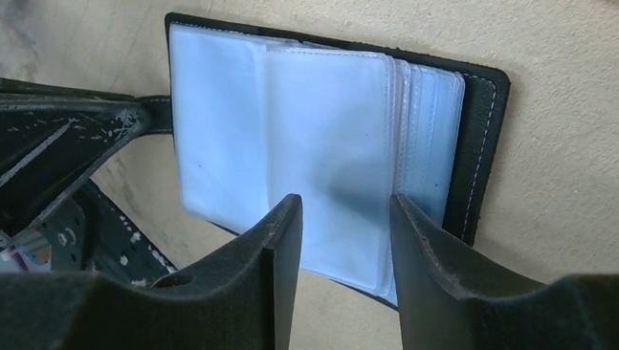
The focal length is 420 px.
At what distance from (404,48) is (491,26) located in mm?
30

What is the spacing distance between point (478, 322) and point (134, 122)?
198mm

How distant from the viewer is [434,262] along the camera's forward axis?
8.4cm

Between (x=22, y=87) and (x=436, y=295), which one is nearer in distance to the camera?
(x=436, y=295)

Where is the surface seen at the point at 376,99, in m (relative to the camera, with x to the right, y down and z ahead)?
(0.023, -0.026, 0.140)

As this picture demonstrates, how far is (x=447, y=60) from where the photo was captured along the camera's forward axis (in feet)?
0.430

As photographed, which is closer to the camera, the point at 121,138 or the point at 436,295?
the point at 436,295

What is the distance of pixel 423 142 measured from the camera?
0.136 m

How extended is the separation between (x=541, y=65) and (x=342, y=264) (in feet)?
0.345

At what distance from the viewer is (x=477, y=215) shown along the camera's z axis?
139 millimetres

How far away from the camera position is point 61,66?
28.1 centimetres

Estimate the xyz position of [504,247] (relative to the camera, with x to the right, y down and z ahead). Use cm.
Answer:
(6.8, 2.5, 14.0)

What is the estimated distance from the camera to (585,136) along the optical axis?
11.4 centimetres

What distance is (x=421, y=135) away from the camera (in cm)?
13.6

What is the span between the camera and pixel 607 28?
103 mm

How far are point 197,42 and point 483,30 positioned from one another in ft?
0.394

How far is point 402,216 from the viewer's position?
0.392ft

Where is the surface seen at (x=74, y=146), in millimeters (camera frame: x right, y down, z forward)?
(-106, -13, 197)

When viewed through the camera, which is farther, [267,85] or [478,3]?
[267,85]

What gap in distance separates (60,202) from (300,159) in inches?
4.56

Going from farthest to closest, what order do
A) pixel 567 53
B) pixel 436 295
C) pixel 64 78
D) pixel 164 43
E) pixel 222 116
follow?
pixel 64 78, pixel 164 43, pixel 222 116, pixel 567 53, pixel 436 295

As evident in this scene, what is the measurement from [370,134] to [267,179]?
2.30 inches

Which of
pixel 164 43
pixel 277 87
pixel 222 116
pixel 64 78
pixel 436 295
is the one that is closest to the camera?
pixel 436 295
